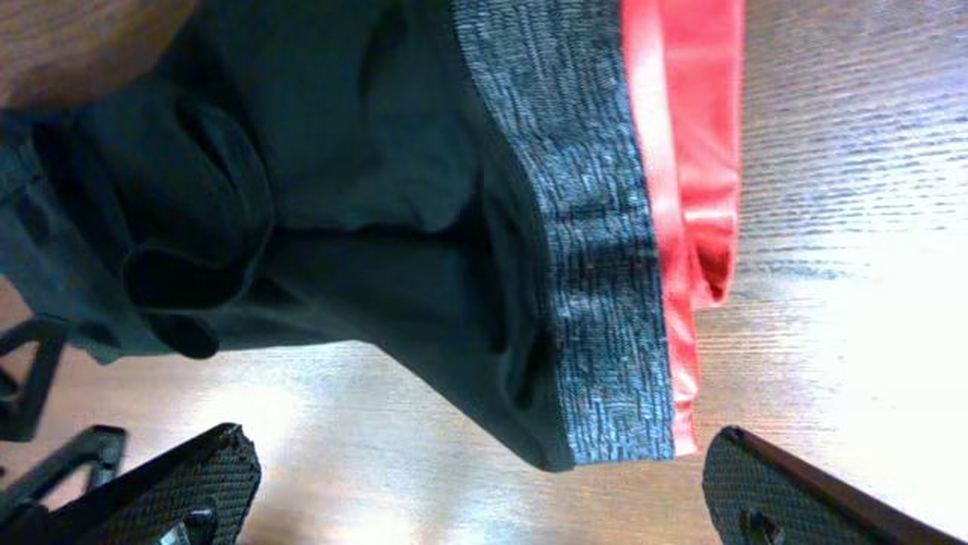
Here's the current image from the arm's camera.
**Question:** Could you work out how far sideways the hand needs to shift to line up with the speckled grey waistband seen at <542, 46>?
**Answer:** right: 0.5 inches

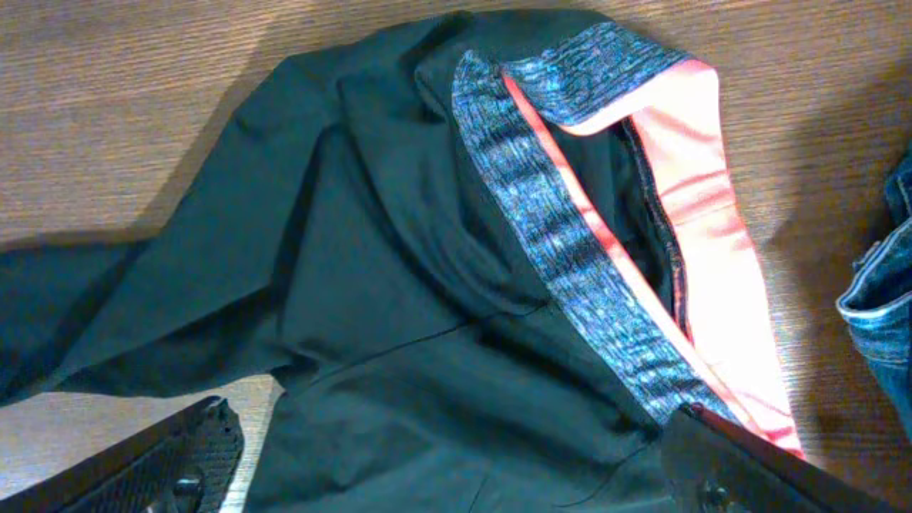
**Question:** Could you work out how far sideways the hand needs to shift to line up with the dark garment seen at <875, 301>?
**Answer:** right: 8.3 inches

